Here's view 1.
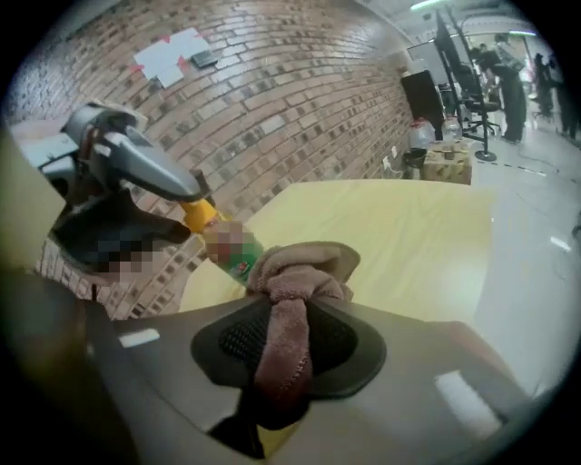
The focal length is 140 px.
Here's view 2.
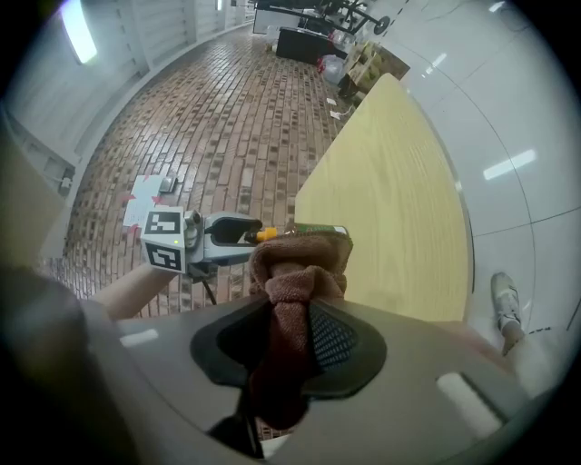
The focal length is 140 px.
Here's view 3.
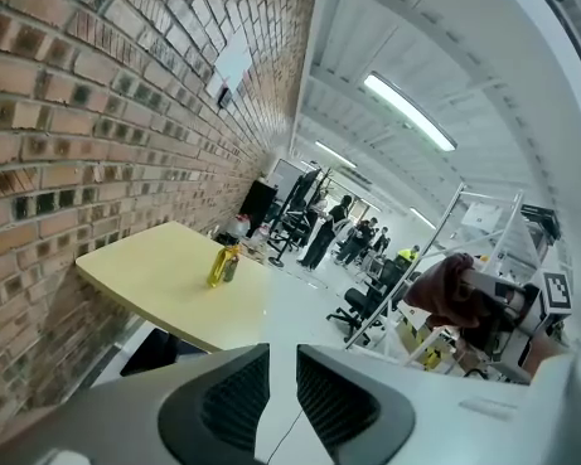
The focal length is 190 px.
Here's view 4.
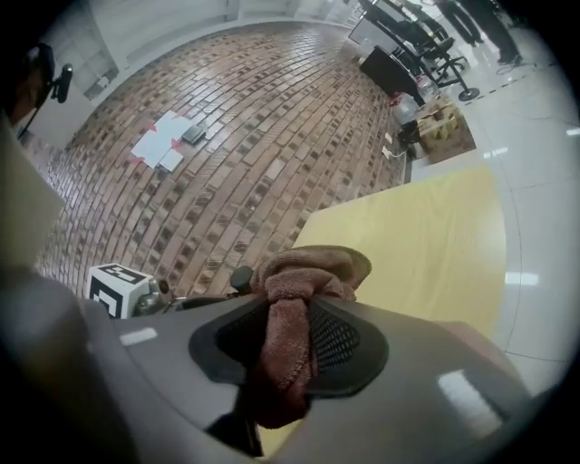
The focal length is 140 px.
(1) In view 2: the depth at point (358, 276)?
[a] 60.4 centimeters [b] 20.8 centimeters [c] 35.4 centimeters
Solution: b
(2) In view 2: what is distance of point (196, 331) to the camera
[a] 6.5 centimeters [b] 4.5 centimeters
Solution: b
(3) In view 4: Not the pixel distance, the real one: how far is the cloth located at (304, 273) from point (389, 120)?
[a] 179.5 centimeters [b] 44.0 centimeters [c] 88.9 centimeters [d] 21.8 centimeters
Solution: a
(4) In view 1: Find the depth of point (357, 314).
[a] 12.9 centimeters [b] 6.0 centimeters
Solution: b
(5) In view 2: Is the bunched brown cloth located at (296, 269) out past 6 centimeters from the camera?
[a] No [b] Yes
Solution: b
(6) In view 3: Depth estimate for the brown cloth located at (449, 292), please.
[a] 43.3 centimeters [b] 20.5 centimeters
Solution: b
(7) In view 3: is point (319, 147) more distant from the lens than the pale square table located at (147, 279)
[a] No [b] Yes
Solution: b
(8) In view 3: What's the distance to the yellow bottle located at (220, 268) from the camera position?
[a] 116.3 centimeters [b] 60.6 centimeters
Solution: b
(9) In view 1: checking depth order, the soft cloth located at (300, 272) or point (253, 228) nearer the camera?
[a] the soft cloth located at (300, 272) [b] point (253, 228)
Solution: a
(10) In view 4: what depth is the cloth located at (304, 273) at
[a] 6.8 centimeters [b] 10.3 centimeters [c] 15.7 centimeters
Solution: b
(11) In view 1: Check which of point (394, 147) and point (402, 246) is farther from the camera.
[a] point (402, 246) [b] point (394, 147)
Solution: b
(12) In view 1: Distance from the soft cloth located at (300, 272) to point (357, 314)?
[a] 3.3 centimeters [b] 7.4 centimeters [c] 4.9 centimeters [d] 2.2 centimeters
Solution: c
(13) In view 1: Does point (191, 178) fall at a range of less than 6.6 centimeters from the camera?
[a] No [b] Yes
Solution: a
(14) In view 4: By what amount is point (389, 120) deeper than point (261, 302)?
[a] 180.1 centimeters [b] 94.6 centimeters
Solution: b
